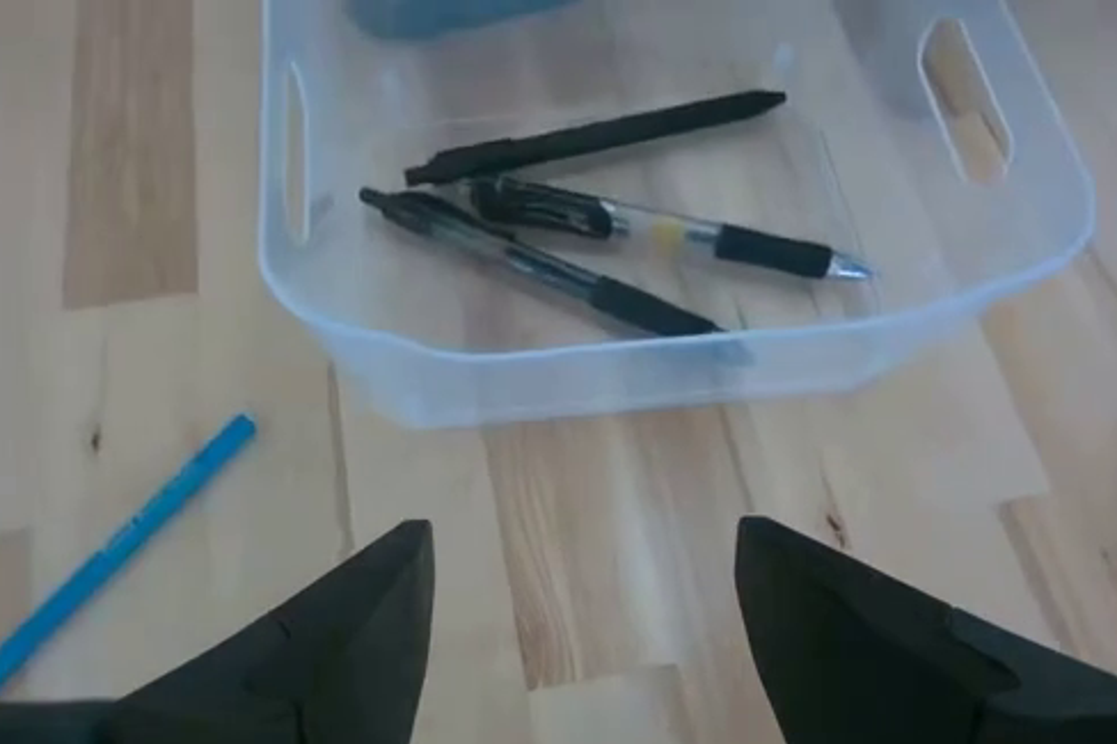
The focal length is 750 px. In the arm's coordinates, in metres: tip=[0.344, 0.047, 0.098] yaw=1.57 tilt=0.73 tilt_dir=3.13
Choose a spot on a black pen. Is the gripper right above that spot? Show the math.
Black pen: at (415, 209)
Where the gripper would land: (542, 624)
Error right in the image: about -0.044 m
Error up in the image: about 0.140 m
Image right, in the arm's axes = (cos(yaw), sin(yaw)) = (cos(1.57), sin(1.57)) = (0.001, 1.000)
Image up, in the arm's axes = (-sin(yaw), cos(yaw)) = (-1.000, 0.001)
Move = error right * image right + error up * image up = -0.044 * (0.001, 1.000) + 0.140 * (-1.000, 0.001) = (-0.140, -0.044) m
Target = tip + move = (0.344, 0.047) + (-0.140, -0.044) = (0.204, 0.003) m
Distance to move = sqrt((-0.140)^2 + (-0.044)^2) = 0.147 m
Lined up (within 0.02 m)? 0.147 >= 0.02, so no
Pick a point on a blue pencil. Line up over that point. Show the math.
Blue pencil: at (90, 575)
Where the gripper would land: (542, 624)
Error right in the image: about -0.131 m
Error up in the image: about 0.012 m
Image right, in the arm's axes = (cos(yaw), sin(yaw)) = (cos(1.57), sin(1.57)) = (0.001, 1.000)
Image up, in the arm's axes = (-sin(yaw), cos(yaw)) = (-1.000, 0.001)
Move = error right * image right + error up * image up = -0.131 * (0.001, 1.000) + 0.012 * (-1.000, 0.001) = (-0.012, -0.131) m
Target = tip + move = (0.344, 0.047) + (-0.012, -0.131) = (0.332, -0.084) m
Distance to move = sqrt((-0.012)^2 + (-0.131)^2) = 0.132 m
Already lined up (within 0.02 m)? 0.132 >= 0.02, so no
